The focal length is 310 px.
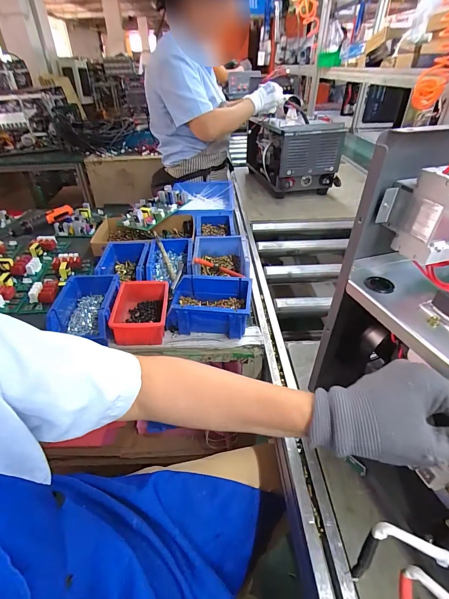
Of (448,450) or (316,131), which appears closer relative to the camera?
(448,450)

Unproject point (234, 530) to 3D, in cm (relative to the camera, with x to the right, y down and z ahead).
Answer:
(1.4, 34.9, 46.5)

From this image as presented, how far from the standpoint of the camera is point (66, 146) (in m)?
1.98

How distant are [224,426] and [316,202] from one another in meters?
1.14

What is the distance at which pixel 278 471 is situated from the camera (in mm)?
531

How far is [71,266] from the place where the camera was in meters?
0.77

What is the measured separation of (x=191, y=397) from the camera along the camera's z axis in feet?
1.04

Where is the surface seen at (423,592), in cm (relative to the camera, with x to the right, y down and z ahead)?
(20.3, 30.0, 32.2)

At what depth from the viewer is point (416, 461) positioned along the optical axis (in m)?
0.23

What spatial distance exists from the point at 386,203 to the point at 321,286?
23.15 inches

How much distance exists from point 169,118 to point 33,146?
136.2 centimetres

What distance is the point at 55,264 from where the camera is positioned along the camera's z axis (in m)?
0.76

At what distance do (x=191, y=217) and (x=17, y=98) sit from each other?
176.6 centimetres

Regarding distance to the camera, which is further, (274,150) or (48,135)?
(48,135)

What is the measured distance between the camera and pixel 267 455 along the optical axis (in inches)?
21.92

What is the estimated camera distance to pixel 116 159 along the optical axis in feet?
5.99

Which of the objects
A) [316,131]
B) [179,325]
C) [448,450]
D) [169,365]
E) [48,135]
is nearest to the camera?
[448,450]

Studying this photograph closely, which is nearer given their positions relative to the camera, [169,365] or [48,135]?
[169,365]

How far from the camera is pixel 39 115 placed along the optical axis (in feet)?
6.24

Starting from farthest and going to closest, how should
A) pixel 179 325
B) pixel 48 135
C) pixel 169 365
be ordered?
pixel 48 135 → pixel 179 325 → pixel 169 365

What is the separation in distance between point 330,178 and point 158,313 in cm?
95.6

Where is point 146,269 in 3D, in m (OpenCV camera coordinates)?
(-0.170, -0.064, 0.674)

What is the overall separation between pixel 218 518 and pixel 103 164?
74.09 inches
